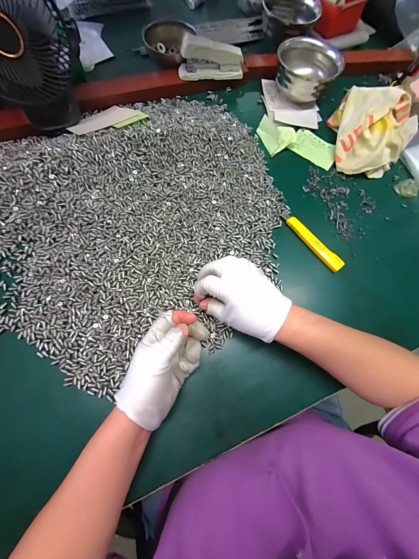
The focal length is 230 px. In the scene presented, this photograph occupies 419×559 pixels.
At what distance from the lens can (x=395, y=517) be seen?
17.5 cm

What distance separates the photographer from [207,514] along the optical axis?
0.204m

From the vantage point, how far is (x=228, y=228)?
0.373 metres

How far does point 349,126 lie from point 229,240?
0.315 metres

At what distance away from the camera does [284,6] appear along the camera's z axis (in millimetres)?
494

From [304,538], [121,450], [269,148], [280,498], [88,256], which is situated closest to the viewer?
[304,538]

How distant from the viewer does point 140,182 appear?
38.4 centimetres

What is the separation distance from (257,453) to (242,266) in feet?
0.695

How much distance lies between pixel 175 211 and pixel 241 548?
38.0 cm

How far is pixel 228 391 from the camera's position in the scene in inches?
11.85

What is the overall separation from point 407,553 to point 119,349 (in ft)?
1.000

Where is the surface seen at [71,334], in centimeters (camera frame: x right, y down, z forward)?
(-18.6, 7.4, 30.5)

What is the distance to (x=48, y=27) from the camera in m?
0.310

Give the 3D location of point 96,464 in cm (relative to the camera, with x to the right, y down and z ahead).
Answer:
(-10.6, 17.3, 21.2)

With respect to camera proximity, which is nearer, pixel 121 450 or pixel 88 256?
pixel 121 450

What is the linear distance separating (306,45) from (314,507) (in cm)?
68.8

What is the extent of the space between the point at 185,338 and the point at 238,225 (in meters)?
0.211

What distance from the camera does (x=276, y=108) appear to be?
46.3 cm

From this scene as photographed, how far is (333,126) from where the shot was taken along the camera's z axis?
453 millimetres

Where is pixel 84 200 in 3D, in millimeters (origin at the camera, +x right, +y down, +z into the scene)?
(-193, -122, 349)

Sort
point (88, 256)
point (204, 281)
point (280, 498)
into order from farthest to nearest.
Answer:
point (88, 256) → point (204, 281) → point (280, 498)

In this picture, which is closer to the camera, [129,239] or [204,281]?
[204,281]
